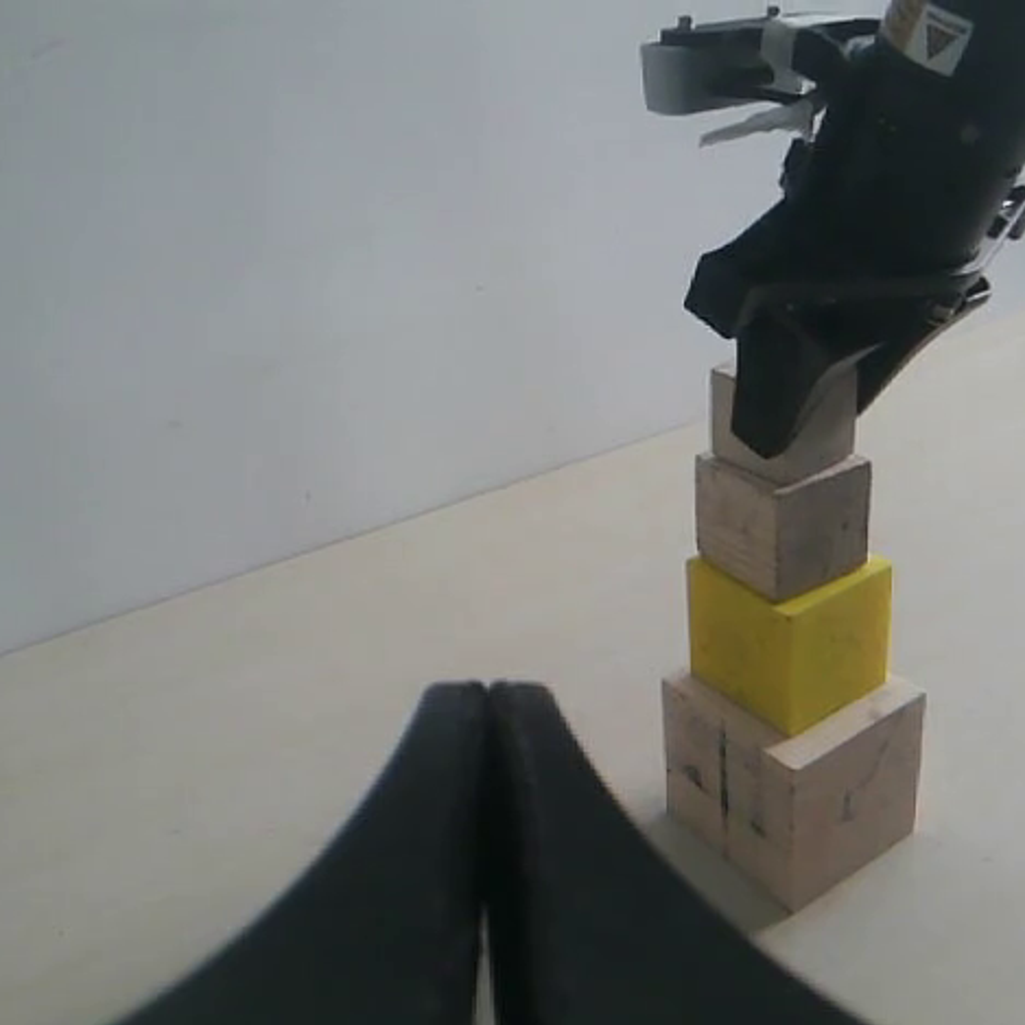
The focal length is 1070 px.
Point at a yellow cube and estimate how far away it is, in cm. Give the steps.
Pixel: (792, 661)
Edges: (691, 645), (888, 645)
Size in the image = 888 − 691 = 197 px
Actual size ≈ 8.2 cm
Distance = focal length × actual size / size in the image = 1070 × 8.2 / 197 = 44.5 cm
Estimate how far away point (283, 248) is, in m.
0.70
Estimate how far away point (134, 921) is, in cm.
49.7
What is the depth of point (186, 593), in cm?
75.2
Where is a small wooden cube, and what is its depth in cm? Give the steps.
Pixel: (783, 540)
Edges: (698, 529), (866, 527)
Size in the image = √((866 − 698)² + (529 − 527)²) = 168 px
Actual size ≈ 6.6 cm
Distance = focal length × actual size / size in the image = 1070 × 6.6 / 168 = 42.0 cm
